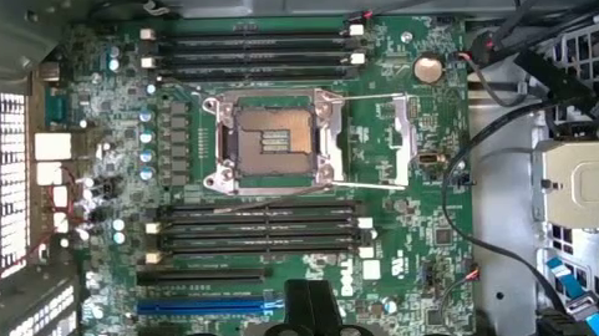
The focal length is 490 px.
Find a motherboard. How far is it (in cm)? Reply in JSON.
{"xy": [254, 154], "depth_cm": 35.5}
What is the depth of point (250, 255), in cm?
35.3
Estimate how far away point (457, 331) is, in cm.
35.1
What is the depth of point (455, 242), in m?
0.353
